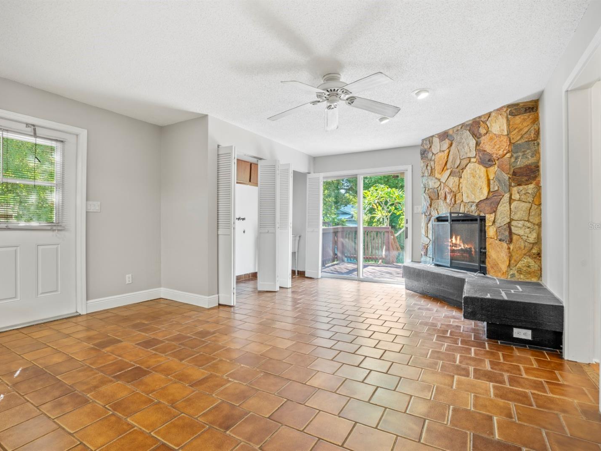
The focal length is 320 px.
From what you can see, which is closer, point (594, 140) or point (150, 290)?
point (594, 140)

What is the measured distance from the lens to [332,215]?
633cm

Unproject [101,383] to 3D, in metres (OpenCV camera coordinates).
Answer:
(-1.30, 1.03, 2.05)

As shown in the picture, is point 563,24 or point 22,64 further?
point 22,64

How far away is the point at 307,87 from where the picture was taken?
104 inches

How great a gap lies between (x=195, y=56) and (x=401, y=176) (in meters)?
4.12

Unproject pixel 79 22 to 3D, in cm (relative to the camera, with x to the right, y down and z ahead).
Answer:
(-152, -139, 215)

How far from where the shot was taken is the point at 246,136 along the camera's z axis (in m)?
4.75

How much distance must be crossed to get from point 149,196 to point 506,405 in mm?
4320

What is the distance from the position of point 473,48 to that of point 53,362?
3.99 metres

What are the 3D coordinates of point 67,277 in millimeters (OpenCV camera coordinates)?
(-2601, 582, 3490)

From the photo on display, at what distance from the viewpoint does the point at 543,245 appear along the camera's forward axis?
134 inches

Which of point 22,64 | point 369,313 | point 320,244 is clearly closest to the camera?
point 22,64

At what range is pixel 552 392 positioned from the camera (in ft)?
6.68

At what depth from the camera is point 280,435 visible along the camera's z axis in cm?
156

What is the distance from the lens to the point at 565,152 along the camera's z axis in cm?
254

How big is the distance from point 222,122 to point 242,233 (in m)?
2.24

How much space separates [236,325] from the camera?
3.28m

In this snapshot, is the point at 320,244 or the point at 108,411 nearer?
the point at 108,411

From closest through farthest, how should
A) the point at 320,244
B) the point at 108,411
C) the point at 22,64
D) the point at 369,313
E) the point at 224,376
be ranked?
the point at 108,411, the point at 224,376, the point at 22,64, the point at 369,313, the point at 320,244

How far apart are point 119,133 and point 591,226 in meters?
4.84

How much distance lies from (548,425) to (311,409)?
47.8 inches

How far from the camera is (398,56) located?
2648 millimetres
